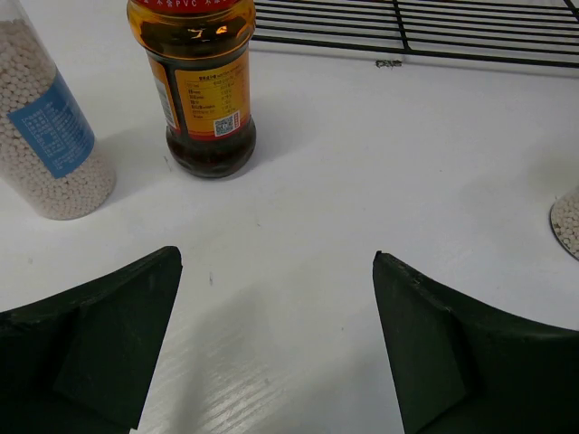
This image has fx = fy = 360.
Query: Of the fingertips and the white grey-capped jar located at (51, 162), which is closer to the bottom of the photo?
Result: the fingertips
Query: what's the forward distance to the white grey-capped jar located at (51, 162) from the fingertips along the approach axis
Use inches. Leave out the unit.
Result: 2.7
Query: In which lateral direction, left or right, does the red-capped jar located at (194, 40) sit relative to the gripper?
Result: left
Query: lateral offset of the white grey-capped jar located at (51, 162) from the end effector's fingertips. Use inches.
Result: 5.1 left
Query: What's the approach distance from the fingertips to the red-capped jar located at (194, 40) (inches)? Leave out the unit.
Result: 3.8
